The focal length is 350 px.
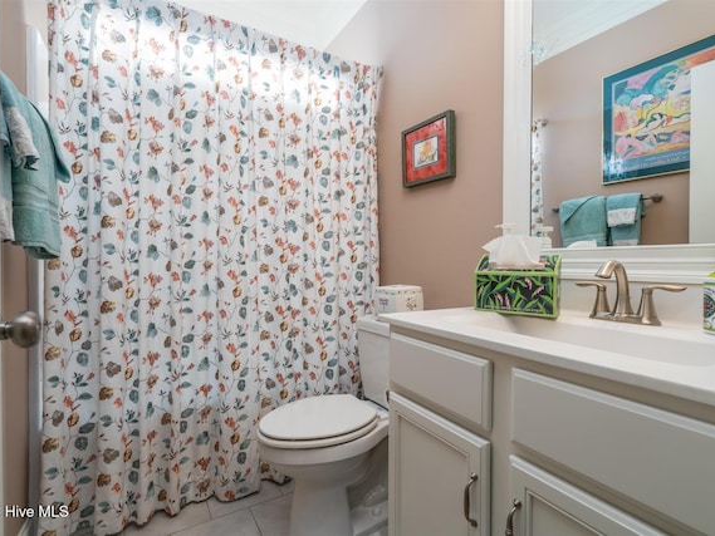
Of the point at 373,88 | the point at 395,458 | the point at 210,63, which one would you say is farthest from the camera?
the point at 373,88

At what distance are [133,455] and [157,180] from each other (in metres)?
1.11

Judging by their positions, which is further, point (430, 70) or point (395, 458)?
point (430, 70)

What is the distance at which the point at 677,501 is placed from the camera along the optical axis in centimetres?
46

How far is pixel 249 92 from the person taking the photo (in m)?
1.59

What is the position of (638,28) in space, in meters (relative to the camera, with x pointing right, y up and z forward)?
(0.75, 0.64, 0.95)

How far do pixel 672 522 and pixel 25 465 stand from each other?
1.86 metres

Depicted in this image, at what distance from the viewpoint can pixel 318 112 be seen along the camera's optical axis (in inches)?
69.8

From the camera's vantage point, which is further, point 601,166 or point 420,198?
point 420,198

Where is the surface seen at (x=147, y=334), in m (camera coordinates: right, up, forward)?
(-0.83, -0.26, 1.40)

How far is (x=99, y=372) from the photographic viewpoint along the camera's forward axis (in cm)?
133

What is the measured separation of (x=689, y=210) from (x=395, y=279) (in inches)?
46.4

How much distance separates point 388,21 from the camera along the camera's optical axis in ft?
6.01

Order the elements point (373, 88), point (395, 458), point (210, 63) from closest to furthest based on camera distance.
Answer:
point (395, 458) < point (210, 63) < point (373, 88)

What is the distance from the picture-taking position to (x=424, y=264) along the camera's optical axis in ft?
5.43

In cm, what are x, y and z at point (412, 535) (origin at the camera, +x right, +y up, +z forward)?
(14, -70, 93)

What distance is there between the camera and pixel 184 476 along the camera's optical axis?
1489 millimetres

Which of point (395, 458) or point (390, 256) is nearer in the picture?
point (395, 458)

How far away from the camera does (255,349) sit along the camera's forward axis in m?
1.62

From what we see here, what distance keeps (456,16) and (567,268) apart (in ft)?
3.61

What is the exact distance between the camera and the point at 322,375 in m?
1.77

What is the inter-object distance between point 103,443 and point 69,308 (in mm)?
525

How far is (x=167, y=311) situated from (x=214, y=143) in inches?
29.2
